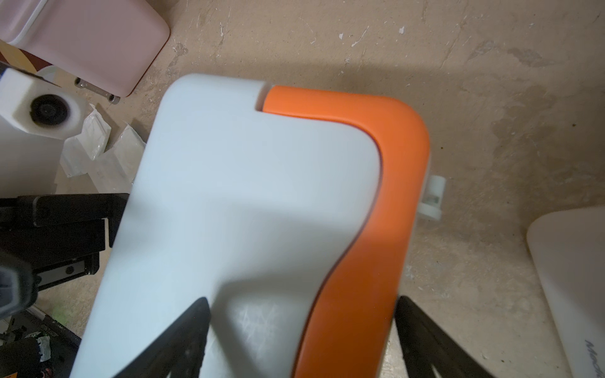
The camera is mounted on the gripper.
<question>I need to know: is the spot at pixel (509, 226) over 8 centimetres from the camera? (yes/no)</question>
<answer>yes</answer>
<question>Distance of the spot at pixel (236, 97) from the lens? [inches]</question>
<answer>About 4.4 inches from the camera.</answer>
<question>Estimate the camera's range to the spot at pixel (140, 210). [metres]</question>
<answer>Around 0.120 metres.</answer>
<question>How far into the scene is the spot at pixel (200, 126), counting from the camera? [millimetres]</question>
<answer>Roughly 115 millimetres.</answer>
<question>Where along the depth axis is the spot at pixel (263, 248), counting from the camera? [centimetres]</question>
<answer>I'd say 9.3 centimetres.</answer>
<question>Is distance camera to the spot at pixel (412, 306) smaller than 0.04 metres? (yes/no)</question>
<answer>no</answer>
